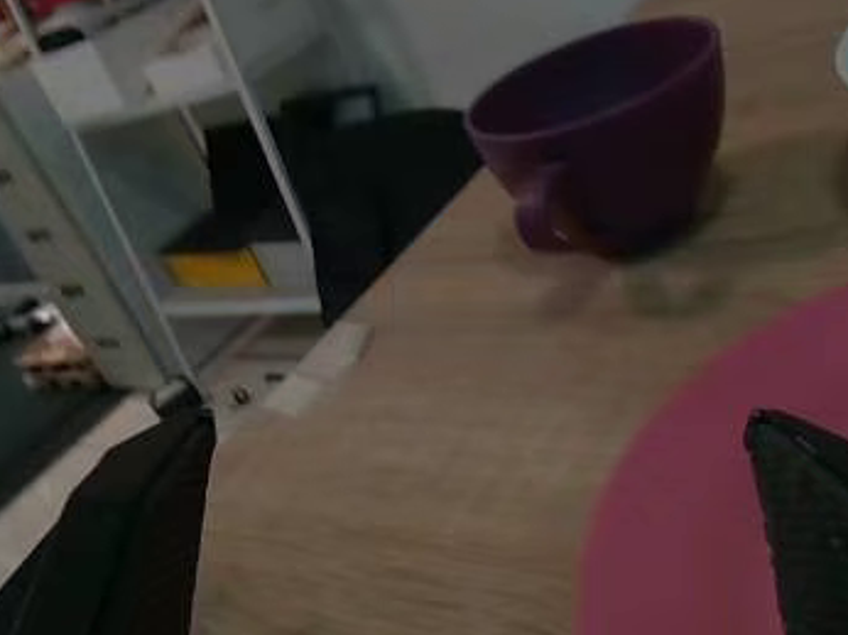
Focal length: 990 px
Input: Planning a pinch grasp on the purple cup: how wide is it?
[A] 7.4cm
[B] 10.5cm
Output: [A] 7.4cm
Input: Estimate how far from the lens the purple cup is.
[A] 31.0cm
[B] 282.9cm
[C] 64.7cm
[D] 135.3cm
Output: [A] 31.0cm
